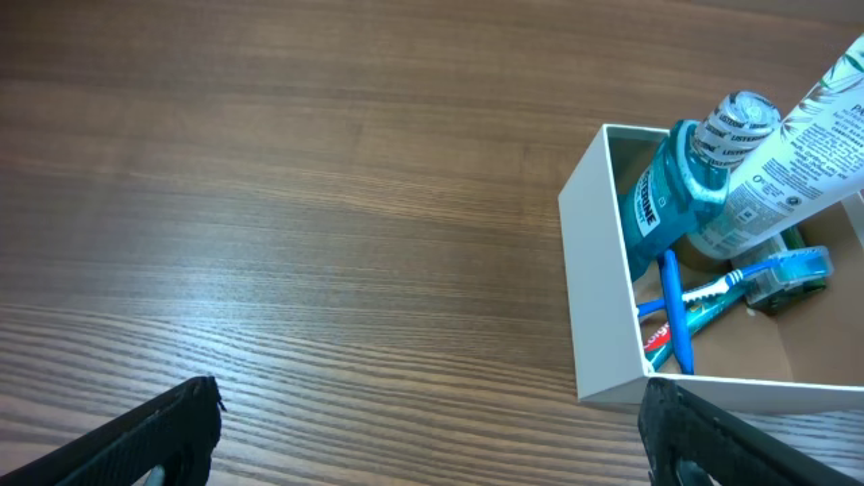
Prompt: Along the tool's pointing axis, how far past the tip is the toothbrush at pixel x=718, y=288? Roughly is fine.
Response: Estimated 21 centimetres.

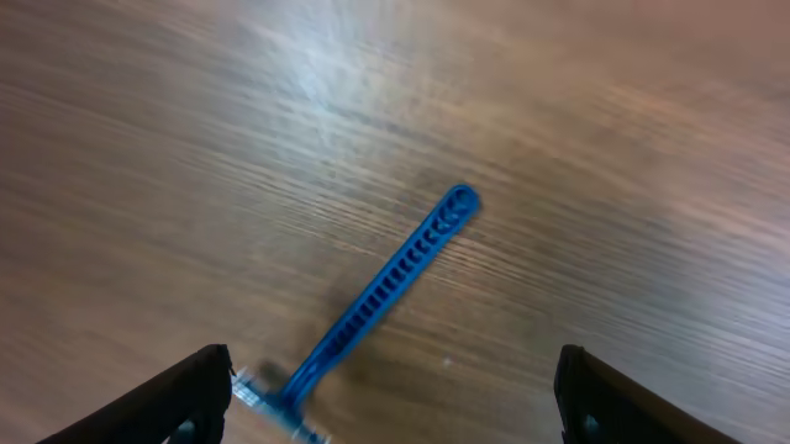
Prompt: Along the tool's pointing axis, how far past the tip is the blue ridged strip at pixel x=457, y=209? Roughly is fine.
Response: Estimated 6 centimetres.

